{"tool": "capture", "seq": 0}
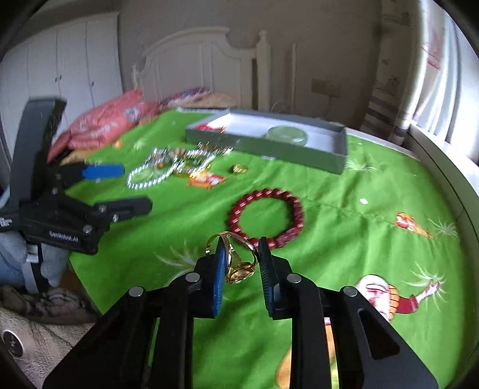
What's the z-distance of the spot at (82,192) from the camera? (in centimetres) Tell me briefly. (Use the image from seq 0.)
Roughly 23.9 cm from the viewpoint.
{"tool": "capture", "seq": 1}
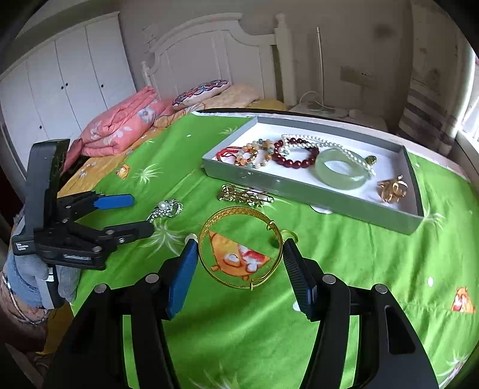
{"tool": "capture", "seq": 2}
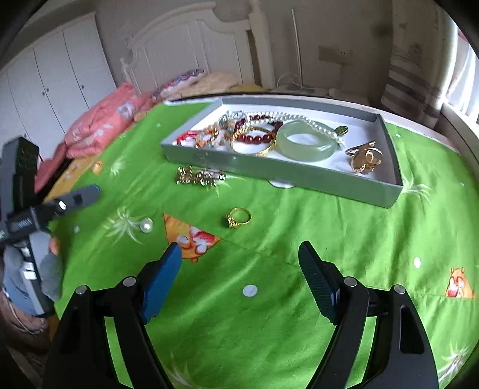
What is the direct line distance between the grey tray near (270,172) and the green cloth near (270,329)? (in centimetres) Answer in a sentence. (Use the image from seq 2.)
It comes to 14.0 cm.
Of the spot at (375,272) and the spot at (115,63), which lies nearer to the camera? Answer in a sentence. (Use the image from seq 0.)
The spot at (375,272) is closest.
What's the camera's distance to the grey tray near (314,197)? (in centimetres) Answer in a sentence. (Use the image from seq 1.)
It's about 18.8 cm away.
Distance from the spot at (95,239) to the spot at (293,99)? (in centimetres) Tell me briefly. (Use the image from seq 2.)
roughly 36.4 cm
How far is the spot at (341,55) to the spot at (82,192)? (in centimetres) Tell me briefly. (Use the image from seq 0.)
Roughly 123.8 cm.
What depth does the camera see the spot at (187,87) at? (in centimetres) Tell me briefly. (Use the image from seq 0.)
Around 126.5 cm.
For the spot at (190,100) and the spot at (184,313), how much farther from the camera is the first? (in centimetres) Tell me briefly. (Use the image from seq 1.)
Around 75.8 cm deeper.
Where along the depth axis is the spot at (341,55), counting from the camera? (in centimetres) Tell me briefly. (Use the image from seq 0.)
68.1 cm or so.
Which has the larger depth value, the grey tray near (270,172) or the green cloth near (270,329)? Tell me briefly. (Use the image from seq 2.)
The grey tray, by depth.
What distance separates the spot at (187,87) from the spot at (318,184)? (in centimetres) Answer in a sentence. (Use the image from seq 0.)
I get 146.2 cm.
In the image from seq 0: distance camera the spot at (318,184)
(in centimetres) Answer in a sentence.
The spot at (318,184) sits about 22.5 cm away.
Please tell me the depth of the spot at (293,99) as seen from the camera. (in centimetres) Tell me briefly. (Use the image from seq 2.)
Around 26.8 cm.
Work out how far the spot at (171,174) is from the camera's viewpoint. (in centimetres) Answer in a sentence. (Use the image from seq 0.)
It's about 25.8 cm away.
